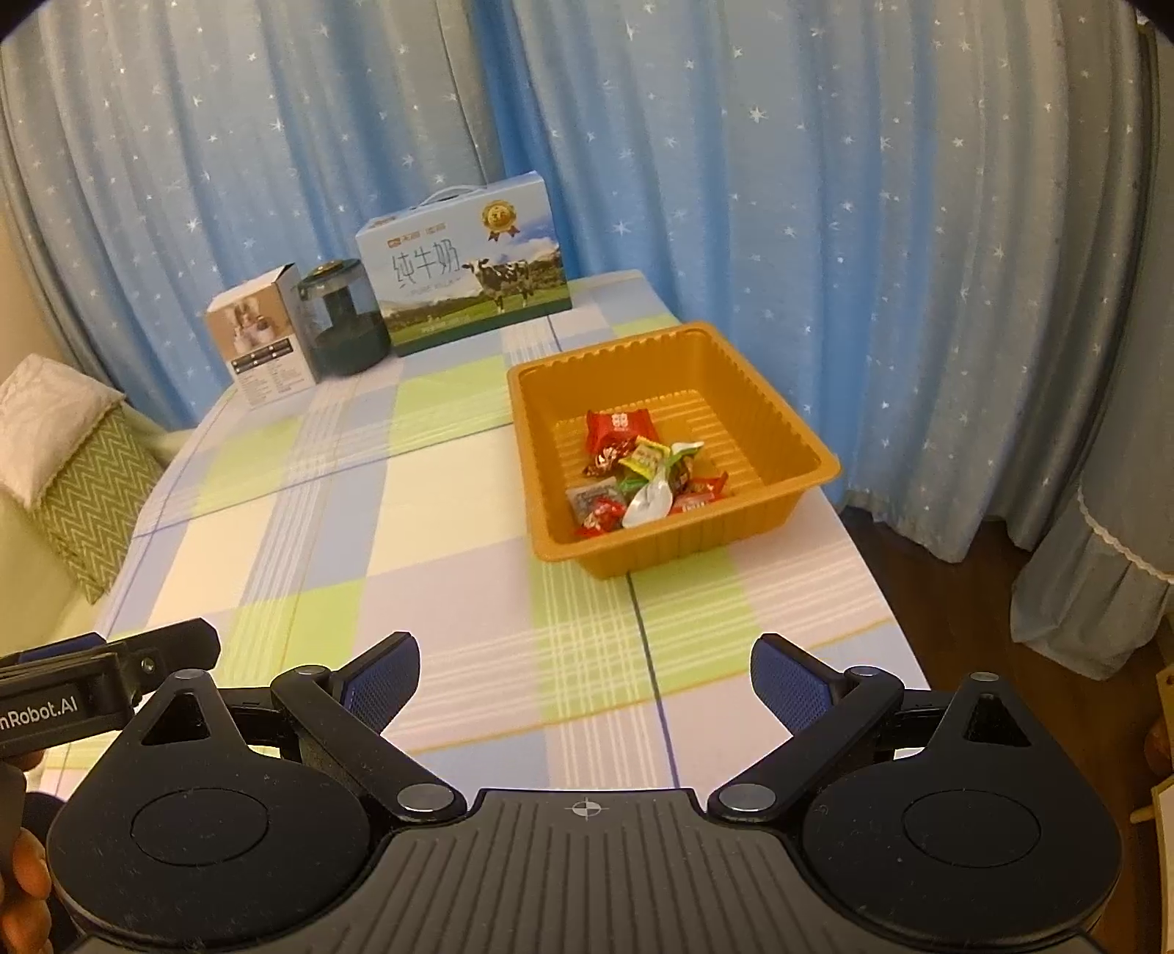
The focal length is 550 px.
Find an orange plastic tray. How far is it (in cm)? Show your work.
Pixel: (756, 395)
Opposite edges: (523, 482), (795, 412)
Apparent span = √((795 - 523)² + (482 - 412)²) = 281 px
Real span ≈ 21.3 cm
Depth = focal length · real span / apparent span = 550 · 21.3 / 281 = 41.7 cm
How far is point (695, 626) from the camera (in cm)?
35.6
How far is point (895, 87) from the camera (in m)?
0.600
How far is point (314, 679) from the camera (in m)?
0.085
